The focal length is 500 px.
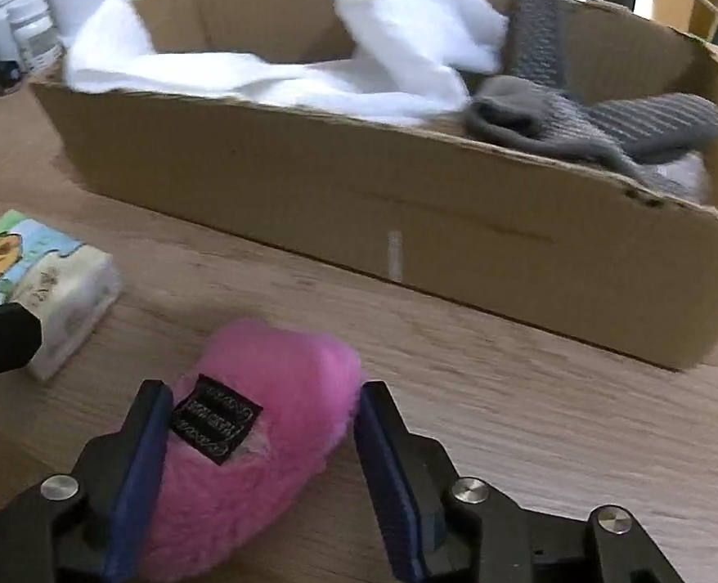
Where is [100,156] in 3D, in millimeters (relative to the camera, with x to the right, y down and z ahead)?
(-99, -53, 172)

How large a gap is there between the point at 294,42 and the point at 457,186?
162mm

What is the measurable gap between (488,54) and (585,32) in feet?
0.152

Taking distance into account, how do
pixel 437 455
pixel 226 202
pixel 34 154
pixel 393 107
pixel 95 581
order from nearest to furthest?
1. pixel 95 581
2. pixel 437 455
3. pixel 393 107
4. pixel 226 202
5. pixel 34 154

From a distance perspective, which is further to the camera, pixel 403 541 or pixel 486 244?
pixel 486 244

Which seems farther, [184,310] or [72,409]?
[184,310]

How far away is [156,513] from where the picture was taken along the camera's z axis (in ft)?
0.311

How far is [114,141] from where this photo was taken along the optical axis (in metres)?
0.158

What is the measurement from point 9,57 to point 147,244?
0.852 feet

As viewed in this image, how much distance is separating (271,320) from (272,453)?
0.063 meters

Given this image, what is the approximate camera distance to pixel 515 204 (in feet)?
0.386

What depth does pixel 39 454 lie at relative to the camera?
0.128 metres

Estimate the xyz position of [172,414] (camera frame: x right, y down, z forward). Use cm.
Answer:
(-4.3, 2.9, 10.9)

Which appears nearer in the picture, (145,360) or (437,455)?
(437,455)

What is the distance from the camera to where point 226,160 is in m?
0.146

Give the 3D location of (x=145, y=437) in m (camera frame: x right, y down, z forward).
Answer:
(-0.042, 0.030, 0.092)

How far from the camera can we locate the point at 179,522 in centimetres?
9.6

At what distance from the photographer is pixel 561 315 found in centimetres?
14.8

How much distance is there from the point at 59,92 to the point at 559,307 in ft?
0.591

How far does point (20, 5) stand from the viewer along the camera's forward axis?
0.249 metres

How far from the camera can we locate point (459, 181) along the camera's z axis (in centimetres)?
11.9

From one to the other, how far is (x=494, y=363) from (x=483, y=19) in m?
0.142

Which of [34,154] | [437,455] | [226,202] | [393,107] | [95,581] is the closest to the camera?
[95,581]
